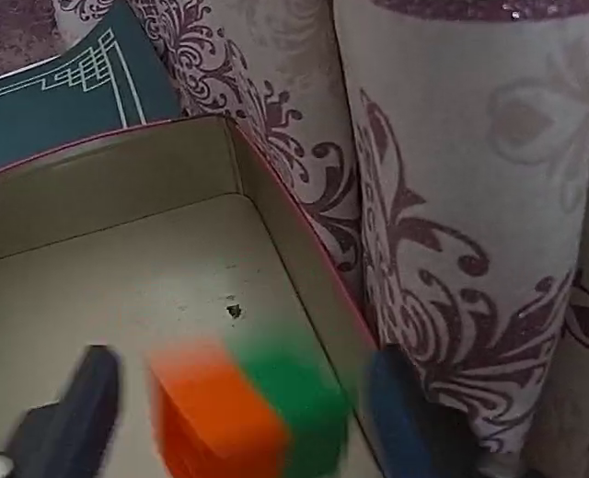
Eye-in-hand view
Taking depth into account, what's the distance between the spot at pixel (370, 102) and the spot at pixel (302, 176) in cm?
Around 9.2 centimeters.
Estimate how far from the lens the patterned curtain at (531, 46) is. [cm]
It's 6.8 centimeters away.
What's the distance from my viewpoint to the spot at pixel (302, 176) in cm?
It's 19.1 centimeters away.
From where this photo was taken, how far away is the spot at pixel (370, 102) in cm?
I'd say 9.9 centimeters.
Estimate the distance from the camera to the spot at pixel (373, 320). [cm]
The depth is 19.2 centimeters.
